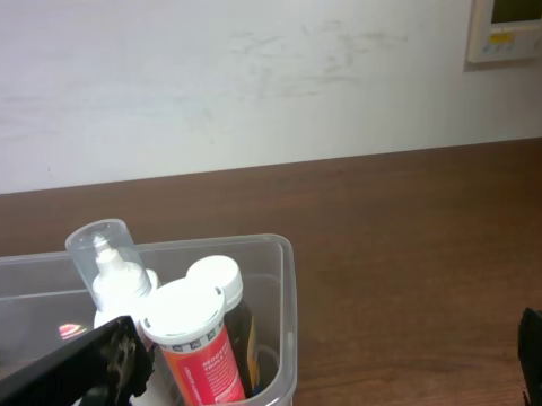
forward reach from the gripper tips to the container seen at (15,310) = 14 centimeters
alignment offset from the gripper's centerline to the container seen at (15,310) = left by 23 centimeters, down by 12 centimeters
